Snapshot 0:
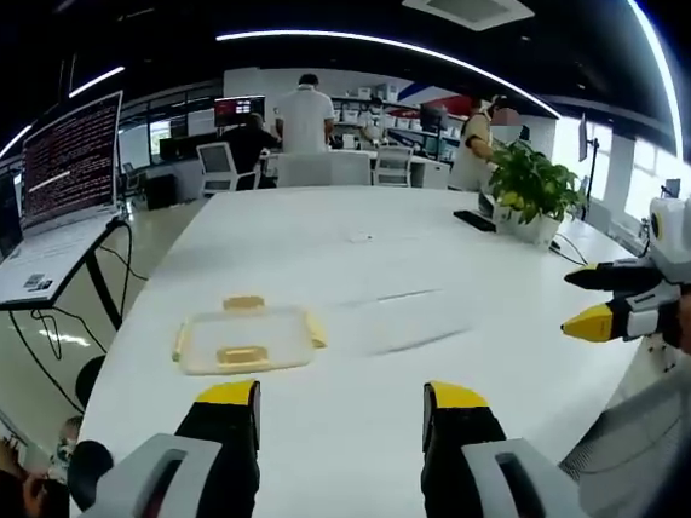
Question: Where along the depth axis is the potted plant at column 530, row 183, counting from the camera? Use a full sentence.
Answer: From the lens, the potted plant at column 530, row 183 is about 62.0 centimeters away.

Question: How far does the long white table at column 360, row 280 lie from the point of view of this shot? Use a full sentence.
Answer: From the lens, the long white table at column 360, row 280 is about 45.3 centimeters away.

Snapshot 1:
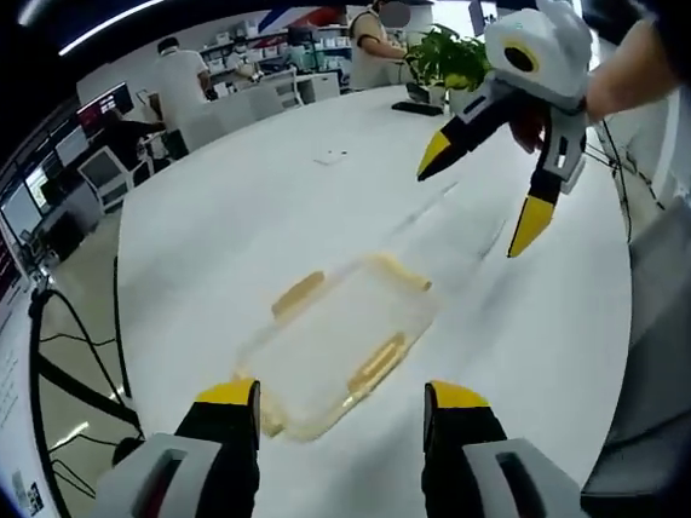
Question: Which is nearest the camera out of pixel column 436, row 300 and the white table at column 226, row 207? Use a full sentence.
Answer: From the camera's viewpoint, the closer of pixel column 436, row 300 and the white table at column 226, row 207 is pixel column 436, row 300.

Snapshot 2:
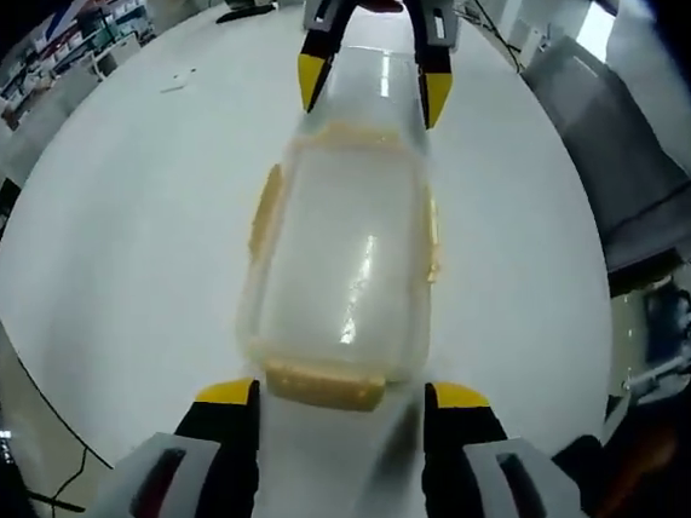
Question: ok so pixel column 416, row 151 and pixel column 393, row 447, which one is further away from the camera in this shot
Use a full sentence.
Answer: Between pixel column 416, row 151 and pixel column 393, row 447, the object deeper in the scene is pixel column 416, row 151.

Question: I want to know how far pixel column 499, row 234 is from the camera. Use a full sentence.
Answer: From where the picture was taken, pixel column 499, row 234 is about 17.2 centimeters away.

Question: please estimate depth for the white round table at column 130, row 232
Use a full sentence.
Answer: The white round table at column 130, row 232 sits 16.5 centimeters from the camera.

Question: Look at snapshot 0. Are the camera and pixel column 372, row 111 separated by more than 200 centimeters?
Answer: Yes

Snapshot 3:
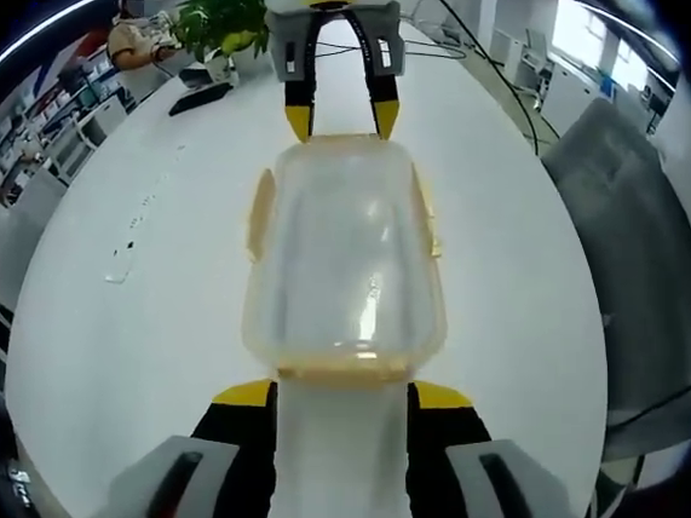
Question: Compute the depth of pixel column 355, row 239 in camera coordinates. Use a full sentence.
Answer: The estimated depth of pixel column 355, row 239 from the camera is 21.8 centimeters.

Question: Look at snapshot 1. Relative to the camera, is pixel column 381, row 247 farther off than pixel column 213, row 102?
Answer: No

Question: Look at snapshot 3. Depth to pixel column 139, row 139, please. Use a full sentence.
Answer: The estimated depth of pixel column 139, row 139 from the camera is 42.7 centimeters.

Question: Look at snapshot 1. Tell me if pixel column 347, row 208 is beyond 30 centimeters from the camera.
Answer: Yes

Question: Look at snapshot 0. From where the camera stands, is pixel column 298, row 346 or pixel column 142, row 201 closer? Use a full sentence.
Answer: In the comparison between pixel column 298, row 346 and pixel column 142, row 201, the closer to the camera is pixel column 298, row 346.

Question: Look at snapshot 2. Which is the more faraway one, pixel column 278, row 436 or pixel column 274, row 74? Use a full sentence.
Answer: Comparing pixel column 278, row 436 with pixel column 274, row 74, the object at greater depth is pixel column 274, row 74.

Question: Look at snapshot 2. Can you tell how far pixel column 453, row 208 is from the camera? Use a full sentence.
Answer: The distance between the camera and pixel column 453, row 208 comes out to 17.9 centimeters.

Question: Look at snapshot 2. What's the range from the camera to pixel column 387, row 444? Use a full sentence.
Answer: The depth of pixel column 387, row 444 is 11.8 centimeters.

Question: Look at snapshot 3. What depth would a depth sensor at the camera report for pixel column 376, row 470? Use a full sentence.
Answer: Along the camera's viewing axis, pixel column 376, row 470 is 13.6 centimeters out.

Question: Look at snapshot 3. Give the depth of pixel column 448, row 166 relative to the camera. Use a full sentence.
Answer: The estimated depth of pixel column 448, row 166 from the camera is 28.1 centimeters.

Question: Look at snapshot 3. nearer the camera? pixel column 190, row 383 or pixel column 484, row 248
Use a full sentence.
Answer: From the camera's viewpoint, the closer of pixel column 190, row 383 and pixel column 484, row 248 is pixel column 190, row 383.

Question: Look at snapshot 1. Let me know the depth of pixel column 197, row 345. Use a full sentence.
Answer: In camera coordinates, pixel column 197, row 345 has a depth of 22.8 centimeters.

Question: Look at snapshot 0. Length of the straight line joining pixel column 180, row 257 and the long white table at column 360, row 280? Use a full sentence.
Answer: The distance separating pixel column 180, row 257 and the long white table at column 360, row 280 is roughly 40.0 centimeters.

